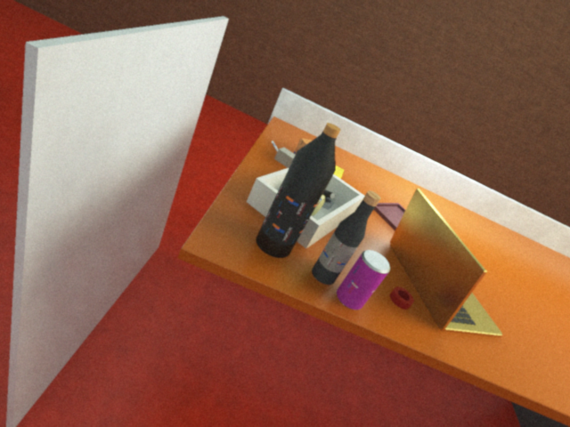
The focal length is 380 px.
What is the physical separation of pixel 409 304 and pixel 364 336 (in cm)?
15.5

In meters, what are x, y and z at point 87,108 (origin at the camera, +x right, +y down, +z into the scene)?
(-0.408, -0.217, 0.808)

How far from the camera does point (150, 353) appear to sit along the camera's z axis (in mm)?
1583

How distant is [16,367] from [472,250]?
4.690 feet

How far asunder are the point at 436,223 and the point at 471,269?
0.15 metres

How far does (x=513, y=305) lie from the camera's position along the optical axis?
44.08 inches

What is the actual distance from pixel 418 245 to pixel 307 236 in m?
0.30

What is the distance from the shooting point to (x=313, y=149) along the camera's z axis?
28.96 inches

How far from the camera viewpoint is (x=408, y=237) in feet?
3.36

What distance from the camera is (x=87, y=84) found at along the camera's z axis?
2.524 feet

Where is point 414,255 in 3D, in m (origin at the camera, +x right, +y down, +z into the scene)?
(0.342, 0.111, 0.991)

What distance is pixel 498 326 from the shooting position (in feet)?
3.27

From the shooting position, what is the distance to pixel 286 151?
49.37 inches

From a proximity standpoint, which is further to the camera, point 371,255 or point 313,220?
point 313,220

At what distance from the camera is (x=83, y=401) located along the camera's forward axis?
1.35 metres

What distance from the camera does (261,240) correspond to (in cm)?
85.1

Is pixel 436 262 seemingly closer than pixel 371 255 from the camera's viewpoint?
No

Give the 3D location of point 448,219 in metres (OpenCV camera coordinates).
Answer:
(0.641, 0.023, 1.470)

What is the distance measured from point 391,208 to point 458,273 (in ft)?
1.68

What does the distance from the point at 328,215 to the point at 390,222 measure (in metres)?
0.35
